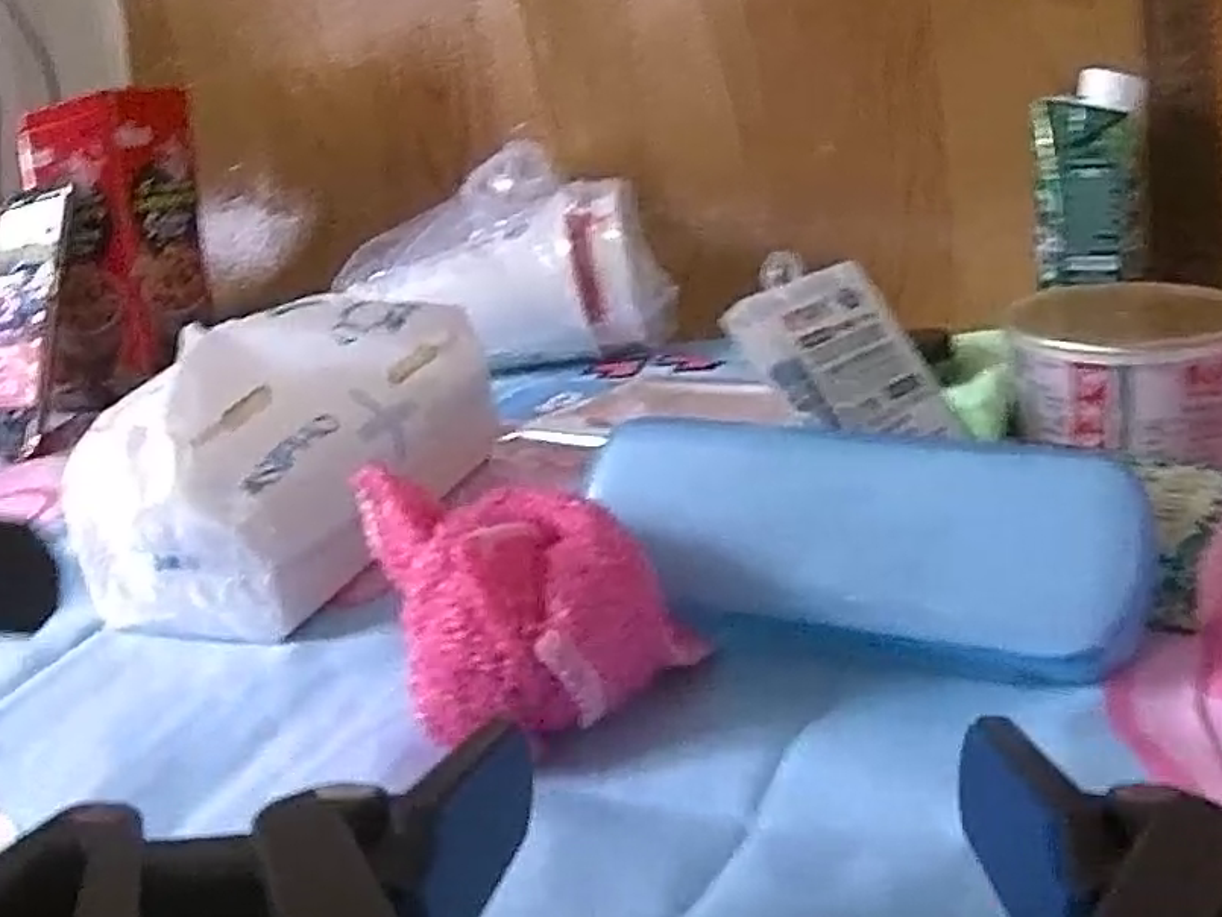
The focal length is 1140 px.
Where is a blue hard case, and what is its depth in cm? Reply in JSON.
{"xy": [876, 548], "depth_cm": 25.3}
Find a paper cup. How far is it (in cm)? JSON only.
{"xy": [1142, 389], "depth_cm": 30.3}
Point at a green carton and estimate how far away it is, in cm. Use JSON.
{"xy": [1089, 184], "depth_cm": 47.4}
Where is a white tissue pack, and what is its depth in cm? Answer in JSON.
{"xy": [284, 472], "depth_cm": 32.3}
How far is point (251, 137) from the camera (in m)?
0.71
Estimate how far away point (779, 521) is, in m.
0.26
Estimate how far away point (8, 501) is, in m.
0.48
